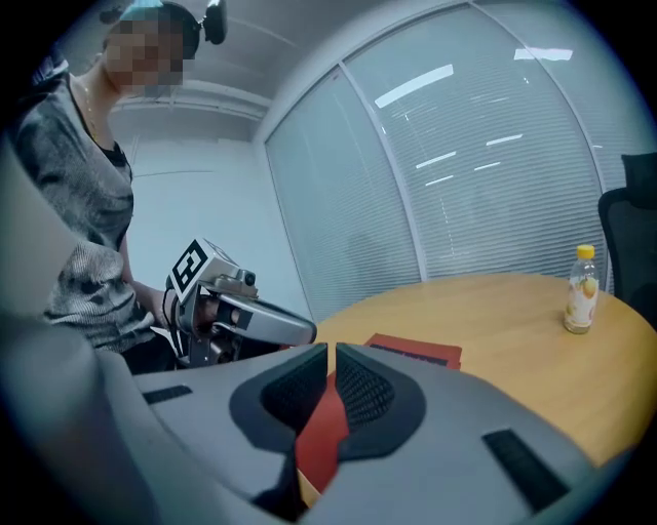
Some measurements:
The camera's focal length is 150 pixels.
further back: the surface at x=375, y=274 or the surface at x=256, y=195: surface at x=256, y=195
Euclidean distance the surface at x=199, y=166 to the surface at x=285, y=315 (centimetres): 192
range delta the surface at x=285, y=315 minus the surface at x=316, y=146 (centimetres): -88
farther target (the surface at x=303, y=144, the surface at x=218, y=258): surface at x=303, y=144
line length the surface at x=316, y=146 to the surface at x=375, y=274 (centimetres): 105
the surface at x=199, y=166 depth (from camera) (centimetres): 113
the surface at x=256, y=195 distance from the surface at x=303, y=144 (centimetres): 75
